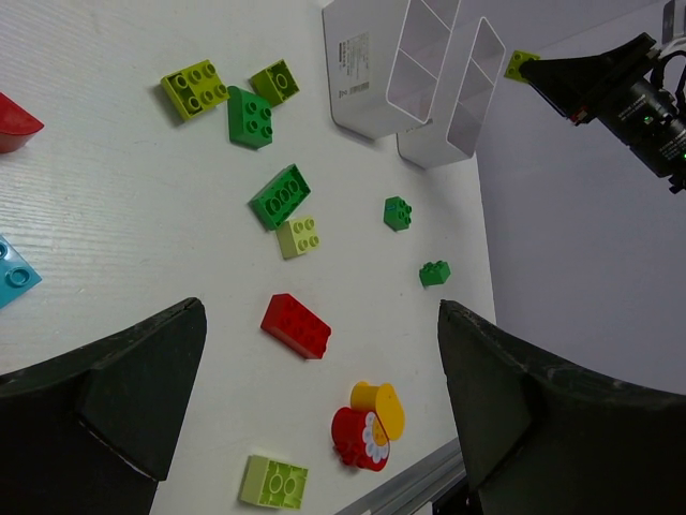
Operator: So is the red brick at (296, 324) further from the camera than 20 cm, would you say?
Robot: yes
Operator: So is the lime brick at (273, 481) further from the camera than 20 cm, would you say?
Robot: yes
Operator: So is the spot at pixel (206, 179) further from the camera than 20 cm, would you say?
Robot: yes
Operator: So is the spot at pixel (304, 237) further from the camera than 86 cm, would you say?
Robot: no
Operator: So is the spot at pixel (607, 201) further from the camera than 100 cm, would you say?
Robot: no
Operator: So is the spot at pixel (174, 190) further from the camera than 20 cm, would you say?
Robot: yes
